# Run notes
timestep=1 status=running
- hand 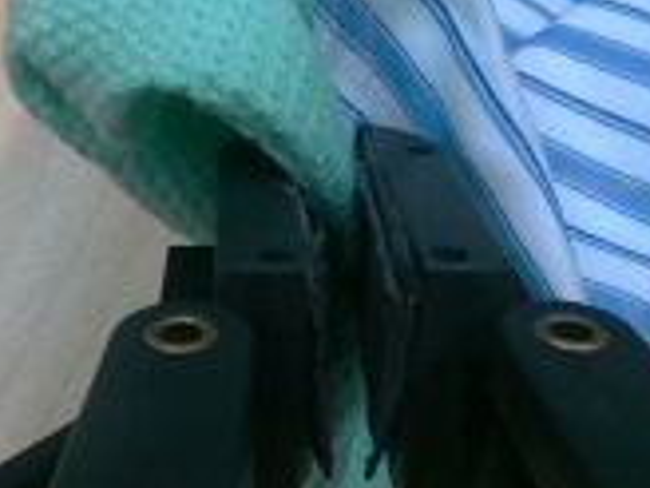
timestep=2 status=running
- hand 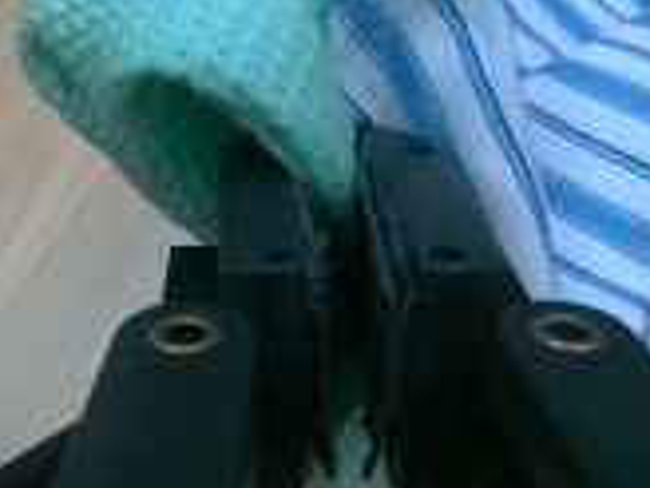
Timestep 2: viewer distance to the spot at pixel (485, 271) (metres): 0.079
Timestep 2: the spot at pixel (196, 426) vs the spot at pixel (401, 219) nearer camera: spot at pixel (196, 426)
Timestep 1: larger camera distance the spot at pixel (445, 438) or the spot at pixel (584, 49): spot at pixel (584, 49)
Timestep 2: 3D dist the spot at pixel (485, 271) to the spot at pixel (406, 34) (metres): 0.039
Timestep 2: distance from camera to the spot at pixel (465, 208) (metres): 0.090
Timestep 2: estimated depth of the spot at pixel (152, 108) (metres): 0.097
